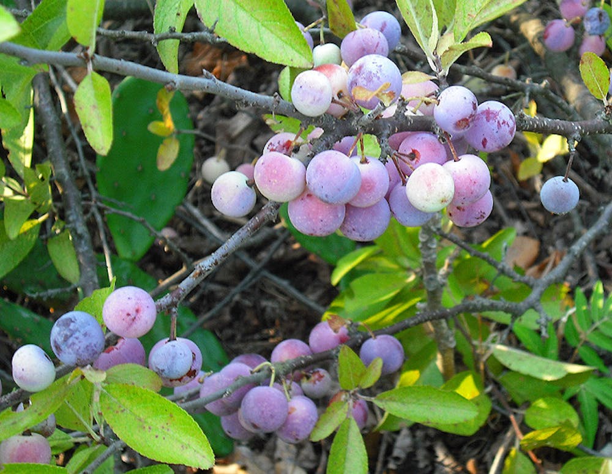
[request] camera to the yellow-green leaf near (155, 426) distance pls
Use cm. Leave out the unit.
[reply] 35.1
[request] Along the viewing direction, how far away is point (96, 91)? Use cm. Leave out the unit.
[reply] 31.4
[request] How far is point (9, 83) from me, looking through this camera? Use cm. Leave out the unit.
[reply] 35.9
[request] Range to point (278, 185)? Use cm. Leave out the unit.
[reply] 33.6
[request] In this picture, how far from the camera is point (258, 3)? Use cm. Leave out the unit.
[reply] 34.5
